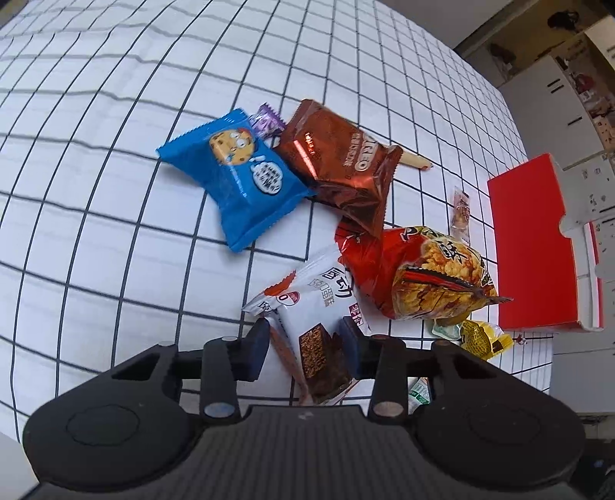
Is the red box at (538, 246) nearer the camera than the point at (184, 301), or is it the reverse?
The point at (184, 301) is nearer the lens.
Is the brown Oreo pack at (341, 165) nearer the camera than the red crisp bag at (419, 276), or is it the reverse?
The red crisp bag is nearer the lens.
Is the blue cookie pack at (238, 180) nearer the camera than the point at (351, 249), or is it the reverse?
The blue cookie pack at (238, 180) is nearer the lens.
Is the point at (198, 39) nearer the camera than the white chocolate-wafer packet at (315, 327), or is it the reverse?
The white chocolate-wafer packet at (315, 327) is nearer the lens.
